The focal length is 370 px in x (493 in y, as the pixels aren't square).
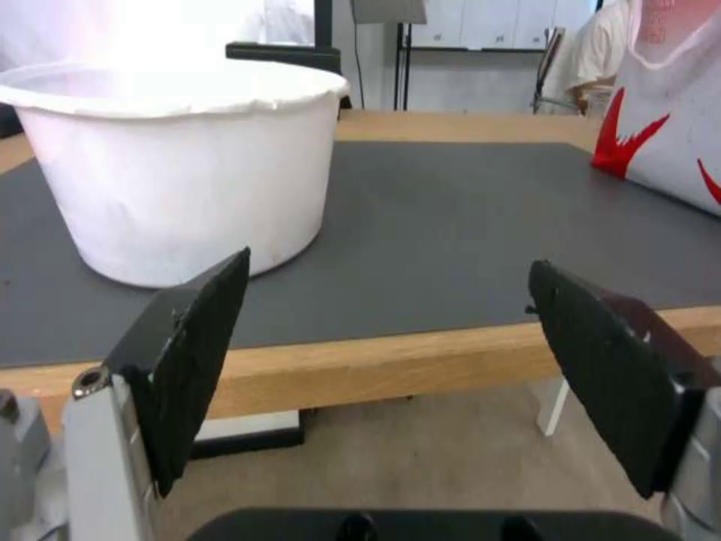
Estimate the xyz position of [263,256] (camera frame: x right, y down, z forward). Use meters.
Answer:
(-0.070, -0.010, 0.265)

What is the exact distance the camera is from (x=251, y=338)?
220 millimetres

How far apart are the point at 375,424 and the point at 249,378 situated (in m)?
1.063

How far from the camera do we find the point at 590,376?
3.80 inches

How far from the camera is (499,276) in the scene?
11.40 inches

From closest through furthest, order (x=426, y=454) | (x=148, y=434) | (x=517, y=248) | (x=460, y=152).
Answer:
(x=148, y=434)
(x=517, y=248)
(x=460, y=152)
(x=426, y=454)

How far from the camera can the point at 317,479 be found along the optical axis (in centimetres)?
106.4

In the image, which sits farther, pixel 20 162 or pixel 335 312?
pixel 20 162

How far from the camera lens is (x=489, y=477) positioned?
1.092 meters

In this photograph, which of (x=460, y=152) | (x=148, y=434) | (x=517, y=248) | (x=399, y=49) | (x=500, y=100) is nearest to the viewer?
(x=148, y=434)

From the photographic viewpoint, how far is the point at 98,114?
0.185m

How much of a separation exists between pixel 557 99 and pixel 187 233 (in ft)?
7.422

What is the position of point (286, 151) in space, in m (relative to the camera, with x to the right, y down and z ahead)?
(-0.047, -0.060, 0.237)

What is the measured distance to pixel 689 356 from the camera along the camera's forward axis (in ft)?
0.256

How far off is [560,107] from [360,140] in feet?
6.102

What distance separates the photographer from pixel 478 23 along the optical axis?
2729 millimetres

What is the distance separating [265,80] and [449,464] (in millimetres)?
1017

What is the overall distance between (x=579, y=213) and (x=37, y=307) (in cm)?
47.5

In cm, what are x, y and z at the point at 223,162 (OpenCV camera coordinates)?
(-8.0, -5.0, 21.5)

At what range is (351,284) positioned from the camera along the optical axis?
0.268 m

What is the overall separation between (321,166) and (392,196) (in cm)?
14.2

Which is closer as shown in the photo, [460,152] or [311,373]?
[311,373]

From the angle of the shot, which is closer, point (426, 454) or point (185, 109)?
point (185, 109)
